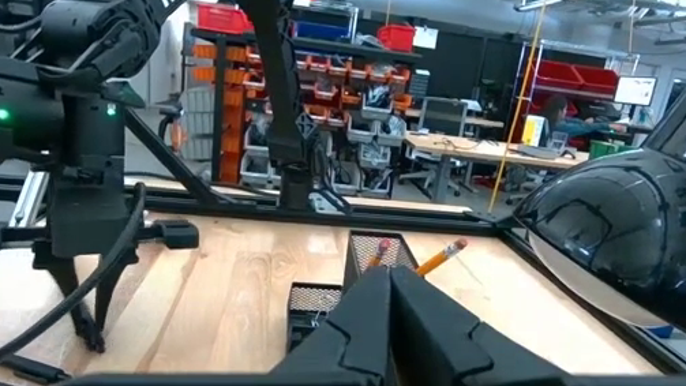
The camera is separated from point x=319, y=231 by 707 millimeters.
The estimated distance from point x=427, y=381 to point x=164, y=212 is 688 millimeters.
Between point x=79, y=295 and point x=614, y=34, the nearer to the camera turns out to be point x=79, y=295.
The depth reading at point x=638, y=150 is 260 millimeters.
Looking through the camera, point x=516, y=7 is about 4462 millimeters away.
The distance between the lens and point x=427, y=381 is 69 millimeters.
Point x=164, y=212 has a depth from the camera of 692 millimeters.
